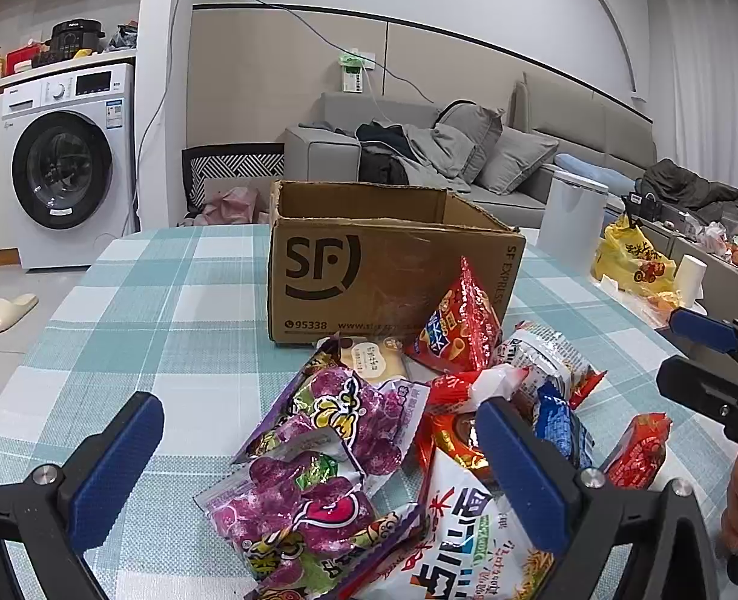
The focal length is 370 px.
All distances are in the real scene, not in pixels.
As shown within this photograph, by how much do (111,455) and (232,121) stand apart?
81.45 inches

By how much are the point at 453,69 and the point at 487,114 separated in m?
0.681

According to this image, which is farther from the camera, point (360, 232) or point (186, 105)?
point (186, 105)

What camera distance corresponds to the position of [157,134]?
1.182m

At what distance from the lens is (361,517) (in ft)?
0.409

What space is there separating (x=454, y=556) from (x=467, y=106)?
6.450ft

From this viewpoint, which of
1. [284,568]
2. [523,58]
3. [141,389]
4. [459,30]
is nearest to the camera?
[284,568]

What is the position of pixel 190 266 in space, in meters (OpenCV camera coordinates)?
(-0.214, -0.040, 0.410)

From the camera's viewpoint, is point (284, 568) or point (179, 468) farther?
point (179, 468)

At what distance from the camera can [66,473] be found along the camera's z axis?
5.4cm

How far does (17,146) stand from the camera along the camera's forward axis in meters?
0.894

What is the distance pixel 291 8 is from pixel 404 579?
224.6 cm

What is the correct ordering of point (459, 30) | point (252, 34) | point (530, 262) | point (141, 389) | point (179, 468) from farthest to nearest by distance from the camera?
1. point (459, 30)
2. point (252, 34)
3. point (530, 262)
4. point (141, 389)
5. point (179, 468)

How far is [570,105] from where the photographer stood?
223.7cm

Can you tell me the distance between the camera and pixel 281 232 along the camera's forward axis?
0.803ft

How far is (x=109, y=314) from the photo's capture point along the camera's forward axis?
29.5cm

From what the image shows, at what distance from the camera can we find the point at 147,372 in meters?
0.240

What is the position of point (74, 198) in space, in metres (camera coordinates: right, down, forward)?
(-1.175, -0.408, 1.114)

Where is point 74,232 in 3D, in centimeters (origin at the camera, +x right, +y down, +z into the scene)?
(-121.9, -28.1, 118.3)

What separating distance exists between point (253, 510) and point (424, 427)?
110mm

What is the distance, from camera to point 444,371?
268 mm

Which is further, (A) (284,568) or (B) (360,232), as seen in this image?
(B) (360,232)

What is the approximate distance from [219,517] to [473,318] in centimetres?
19.6
